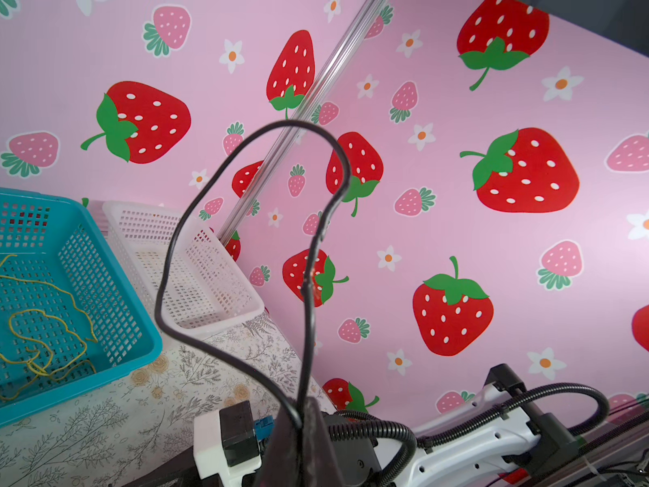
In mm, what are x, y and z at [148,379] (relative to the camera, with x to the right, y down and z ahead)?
(-312, 225, 444)

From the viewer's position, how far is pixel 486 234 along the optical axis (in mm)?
661

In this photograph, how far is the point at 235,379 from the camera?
0.572m

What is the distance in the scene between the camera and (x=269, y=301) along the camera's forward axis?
35.67 inches

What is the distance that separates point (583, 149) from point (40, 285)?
3.432ft

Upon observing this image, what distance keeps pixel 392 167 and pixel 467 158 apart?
17.0cm

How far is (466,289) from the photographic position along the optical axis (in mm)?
675

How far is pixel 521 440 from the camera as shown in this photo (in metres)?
0.317

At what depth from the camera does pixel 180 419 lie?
1.424 feet

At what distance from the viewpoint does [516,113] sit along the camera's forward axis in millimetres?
648

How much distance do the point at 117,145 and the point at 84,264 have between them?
0.818 feet

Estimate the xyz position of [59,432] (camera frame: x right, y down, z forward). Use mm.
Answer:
(-351, 233, 317)

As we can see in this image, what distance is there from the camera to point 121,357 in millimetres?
400

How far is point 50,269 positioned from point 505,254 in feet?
3.034

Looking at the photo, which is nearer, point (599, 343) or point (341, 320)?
point (599, 343)

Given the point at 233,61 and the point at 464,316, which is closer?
the point at 233,61

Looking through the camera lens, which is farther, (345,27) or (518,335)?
(345,27)

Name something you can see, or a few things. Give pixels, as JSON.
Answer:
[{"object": "black cable", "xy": [285, 122]}]
